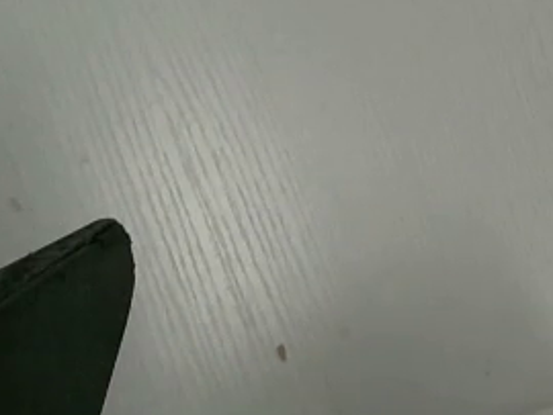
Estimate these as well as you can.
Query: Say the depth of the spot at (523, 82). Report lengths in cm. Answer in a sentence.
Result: It's about 38.3 centimetres away.
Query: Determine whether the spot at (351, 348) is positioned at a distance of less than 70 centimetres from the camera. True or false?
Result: True
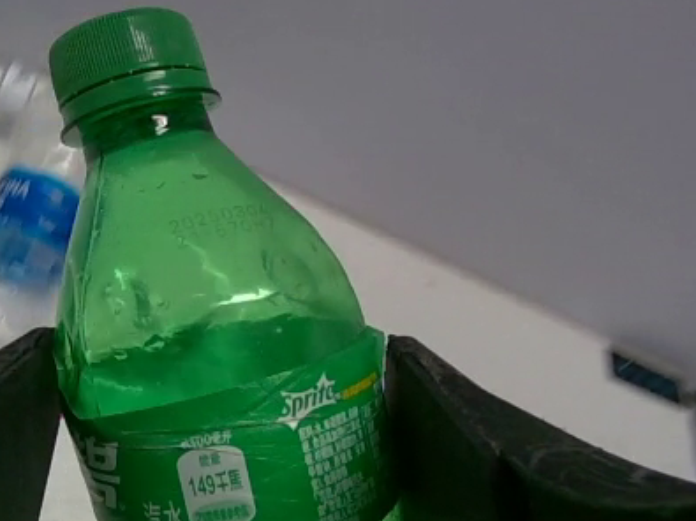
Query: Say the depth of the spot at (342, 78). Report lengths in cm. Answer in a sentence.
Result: It's about 42.7 centimetres away.
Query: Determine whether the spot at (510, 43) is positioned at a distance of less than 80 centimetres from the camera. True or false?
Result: True
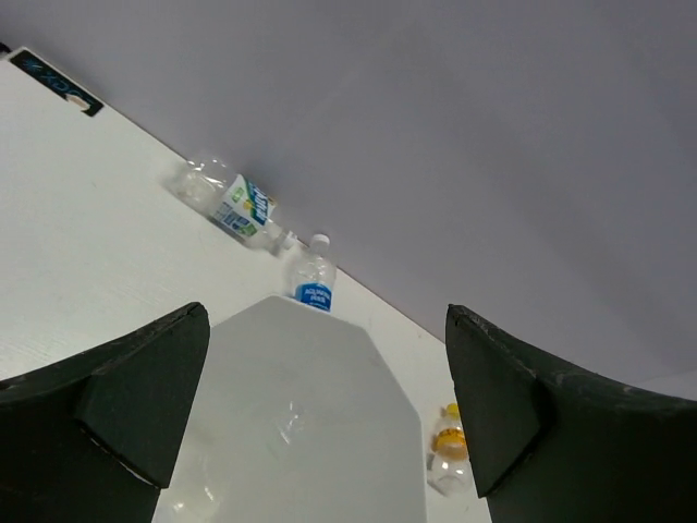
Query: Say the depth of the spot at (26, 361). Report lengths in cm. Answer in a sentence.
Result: It's about 42.4 centimetres away.
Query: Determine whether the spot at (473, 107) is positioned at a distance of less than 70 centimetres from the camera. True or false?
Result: True
